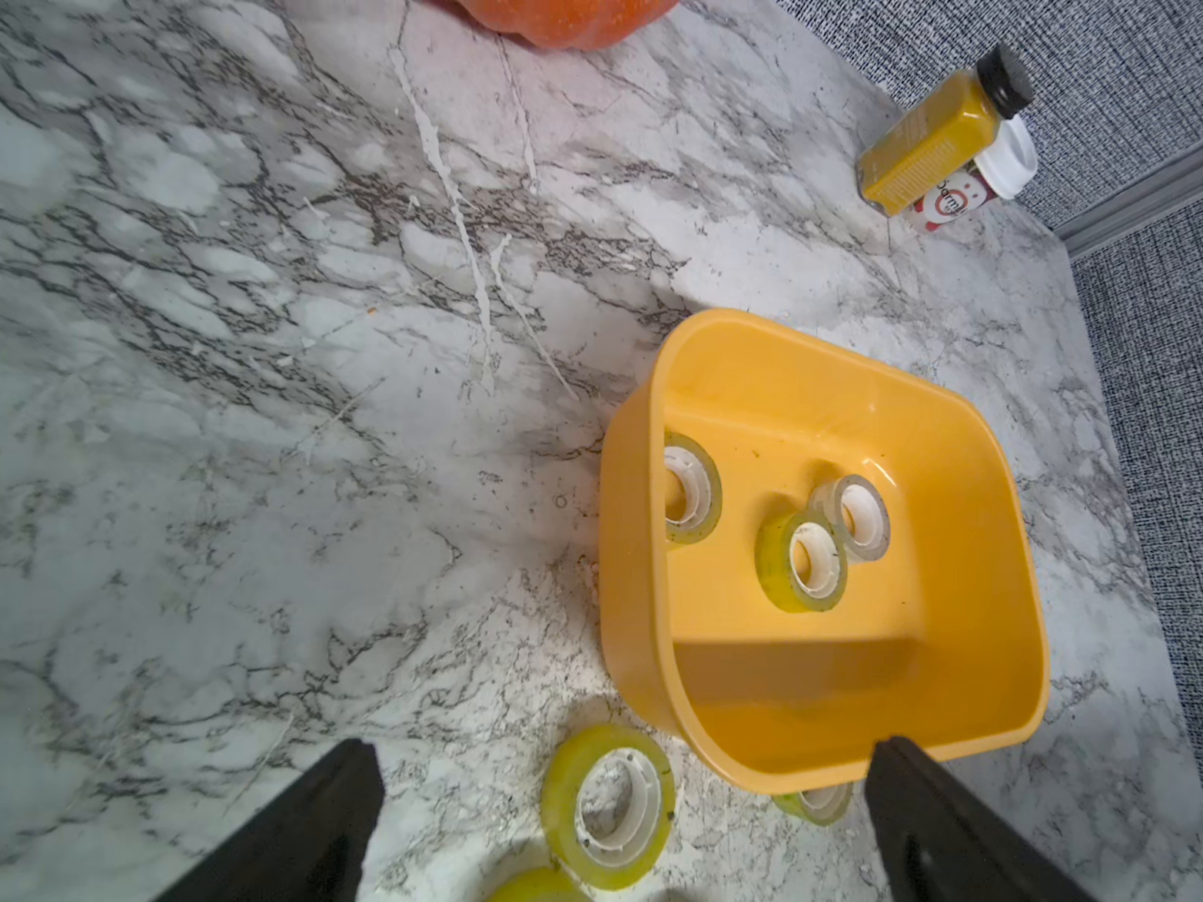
Give your best guess for how wide the roll near x=611, y=859 is.

approximately 1.9 in

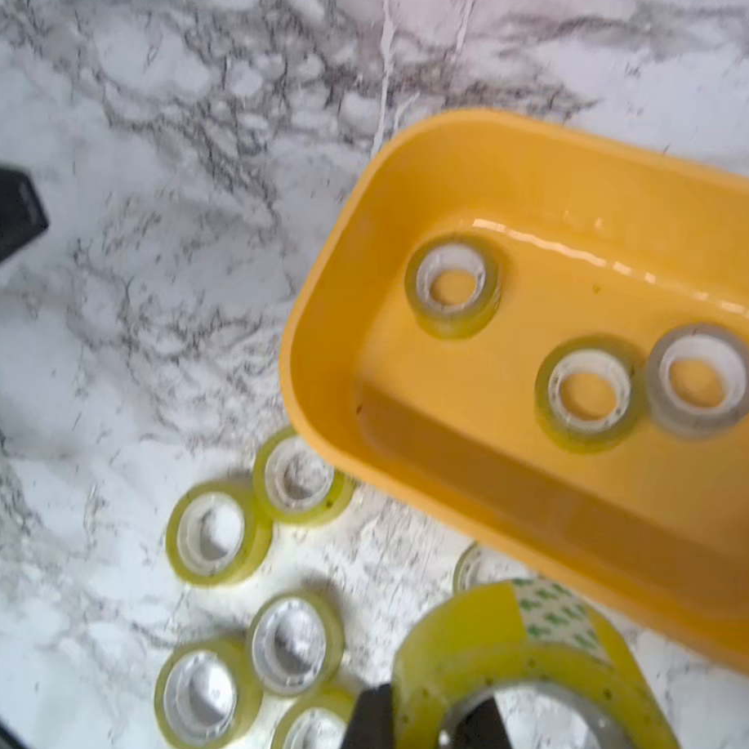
Give your best guess for how wide the tape roll near x=204, y=693 is.

approximately 1.8 in

